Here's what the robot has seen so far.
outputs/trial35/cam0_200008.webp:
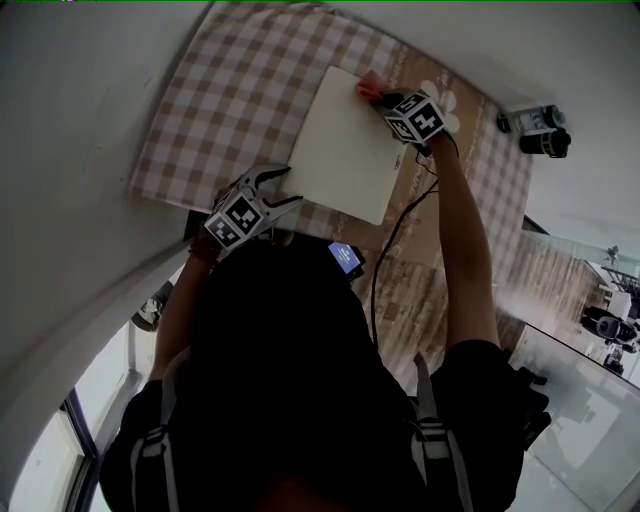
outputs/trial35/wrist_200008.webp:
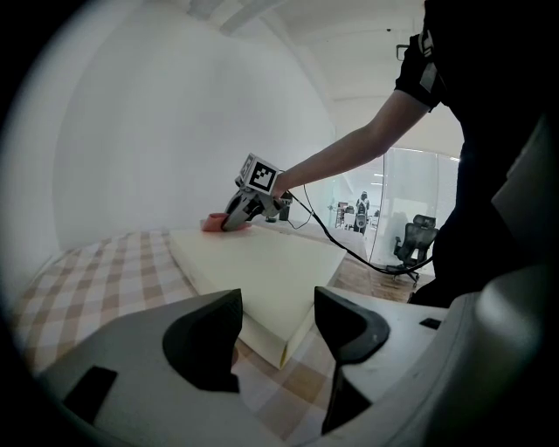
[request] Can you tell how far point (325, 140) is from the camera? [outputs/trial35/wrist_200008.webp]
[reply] ~160.4 cm
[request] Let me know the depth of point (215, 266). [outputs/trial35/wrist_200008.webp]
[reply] ~13.6 cm
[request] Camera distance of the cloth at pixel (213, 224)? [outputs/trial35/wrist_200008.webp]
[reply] ~30.0 cm
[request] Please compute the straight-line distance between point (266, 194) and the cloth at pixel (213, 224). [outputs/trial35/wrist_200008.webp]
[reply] ~14.8 cm
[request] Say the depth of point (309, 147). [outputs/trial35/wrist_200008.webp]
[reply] ~125.9 cm
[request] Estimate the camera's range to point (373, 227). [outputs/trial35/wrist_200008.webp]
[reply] ~236.0 cm
